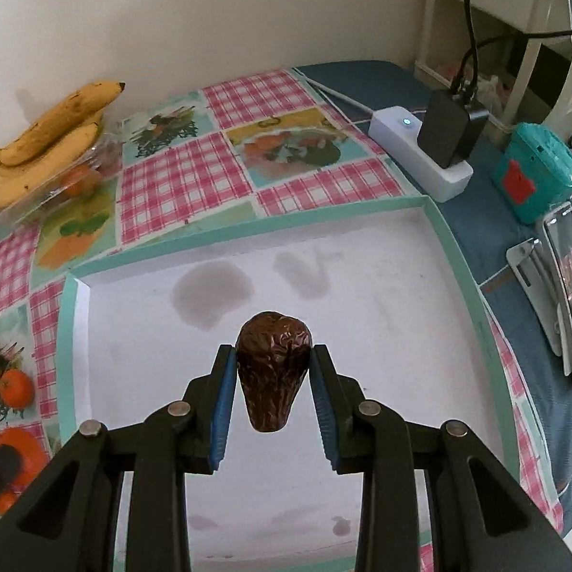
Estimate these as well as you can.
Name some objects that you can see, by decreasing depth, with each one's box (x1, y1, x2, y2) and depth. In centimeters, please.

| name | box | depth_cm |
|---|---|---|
| white power strip | [368, 107, 473, 203] | 24.9 |
| white tray | [58, 196, 518, 570] | 19.8 |
| black power adapter | [417, 90, 489, 168] | 18.8 |

